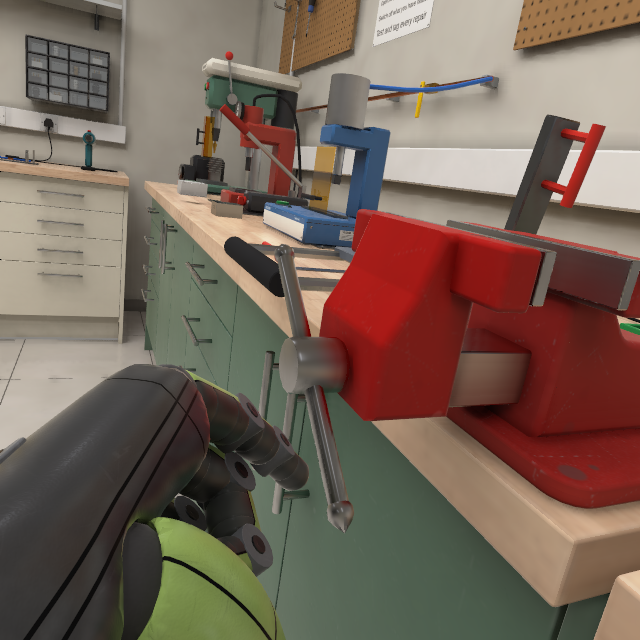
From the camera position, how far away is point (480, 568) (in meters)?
0.345

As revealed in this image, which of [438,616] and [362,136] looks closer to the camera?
[438,616]

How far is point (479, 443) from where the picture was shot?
1.022 ft

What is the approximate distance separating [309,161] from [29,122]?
1.710 metres

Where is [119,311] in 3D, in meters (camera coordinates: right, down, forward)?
(-1.081, -0.046, 2.760)

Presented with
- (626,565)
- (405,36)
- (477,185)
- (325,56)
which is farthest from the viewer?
(325,56)

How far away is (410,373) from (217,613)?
17.1 centimetres

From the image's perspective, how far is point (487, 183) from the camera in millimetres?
1202

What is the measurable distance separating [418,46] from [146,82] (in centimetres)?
204.2

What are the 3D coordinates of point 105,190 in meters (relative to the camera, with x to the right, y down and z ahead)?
(-1.059, -0.640, 2.530)

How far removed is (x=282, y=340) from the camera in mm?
722

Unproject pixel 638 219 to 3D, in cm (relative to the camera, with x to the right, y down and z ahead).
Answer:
(56.9, -18.0, 91.5)

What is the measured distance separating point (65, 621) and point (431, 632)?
0.399 m

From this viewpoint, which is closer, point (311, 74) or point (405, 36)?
point (405, 36)

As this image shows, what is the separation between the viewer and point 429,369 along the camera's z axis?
250 mm

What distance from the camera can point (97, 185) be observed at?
251.0cm

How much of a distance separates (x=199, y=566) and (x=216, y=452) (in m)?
0.084

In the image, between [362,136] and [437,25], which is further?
[437,25]

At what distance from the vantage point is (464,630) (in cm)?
35.9

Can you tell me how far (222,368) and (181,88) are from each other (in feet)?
8.562

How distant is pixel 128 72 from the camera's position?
296.8 cm

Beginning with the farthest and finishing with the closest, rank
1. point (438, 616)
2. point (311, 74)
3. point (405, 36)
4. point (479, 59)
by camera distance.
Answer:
point (311, 74) > point (405, 36) > point (479, 59) > point (438, 616)

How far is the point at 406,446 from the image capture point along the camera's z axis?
35.9 cm
